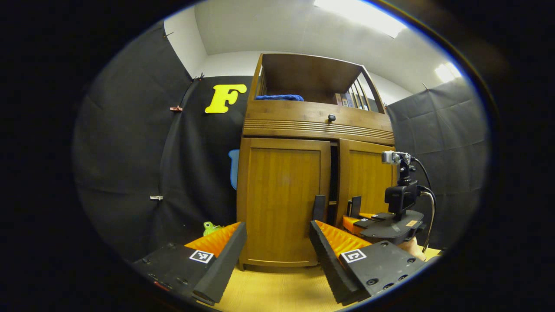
| measured distance the blue cloth at (x=279, y=98) to the black drawer knob at (x=331, y=118) (m) | 0.224 |
| measured distance the small green toy at (x=211, y=227) to the point at (x=272, y=226) (m) | 0.282 |
| measured distance the point at (x=380, y=92) to the brown wooden double-door shoe cabinet at (x=312, y=125) (m) | 1.880 |
| measured distance the point at (x=255, y=229) to the point at (x=288, y=62) (m) | 0.915 |
| measured distance the point at (x=281, y=53) to the point at (x=251, y=151) (m) | 0.664 |
| the brown wooden double-door shoe cabinet at (x=312, y=125) z distance from camera (m) | 0.422 |
